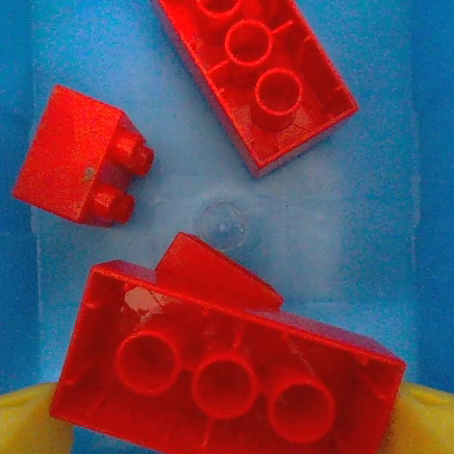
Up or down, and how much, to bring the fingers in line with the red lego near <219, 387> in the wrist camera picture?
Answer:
0.013 m up
